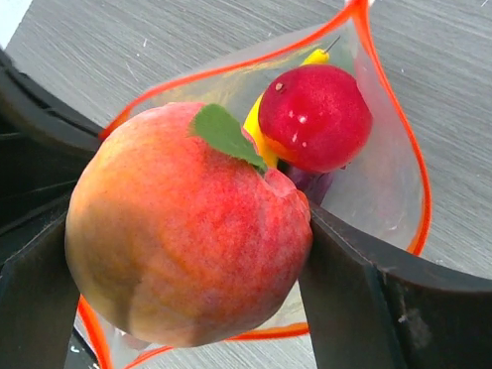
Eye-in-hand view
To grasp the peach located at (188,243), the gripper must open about 6.5 cm.
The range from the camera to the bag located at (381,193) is 34.4 cm.
